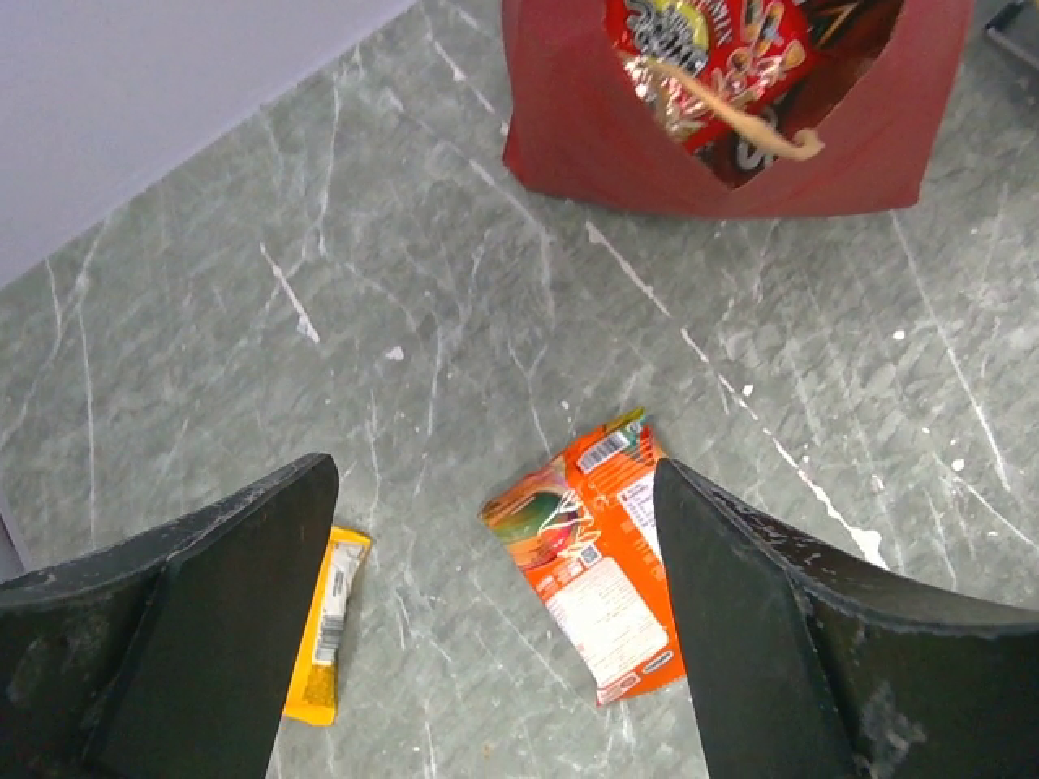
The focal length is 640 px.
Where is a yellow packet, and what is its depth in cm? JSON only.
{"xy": [312, 688], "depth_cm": 41.7}
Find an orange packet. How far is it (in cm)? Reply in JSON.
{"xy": [575, 523], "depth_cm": 40.9}
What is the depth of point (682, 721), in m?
0.40
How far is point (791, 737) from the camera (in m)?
0.07
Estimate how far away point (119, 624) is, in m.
0.07
